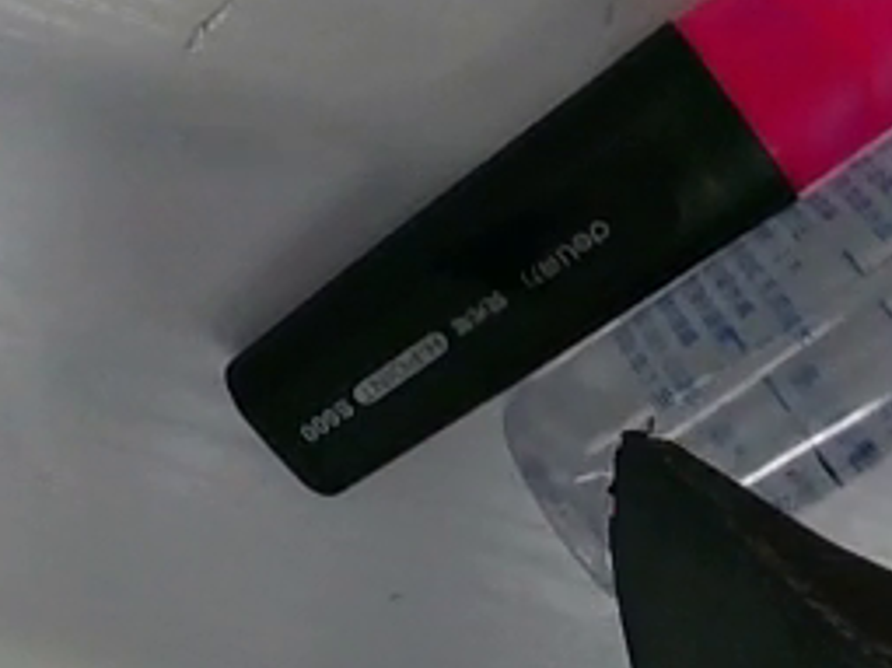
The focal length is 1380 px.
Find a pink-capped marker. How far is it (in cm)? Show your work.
Position in the image: (806, 61)
Edge pixels: (562, 107), (680, 272)
Apparent size = sqrt((680 - 562)**2 + (272 - 107)**2) = 203 px
Actual size ~ 2.5 cm
Depth = focal length * actual size / apparent size = 1380 * 2.5 / 203 = 17.0 cm
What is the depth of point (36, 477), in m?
0.196
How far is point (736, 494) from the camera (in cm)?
11.9
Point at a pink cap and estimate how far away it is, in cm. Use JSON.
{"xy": [883, 1], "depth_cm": 15.5}
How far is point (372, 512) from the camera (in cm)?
19.7
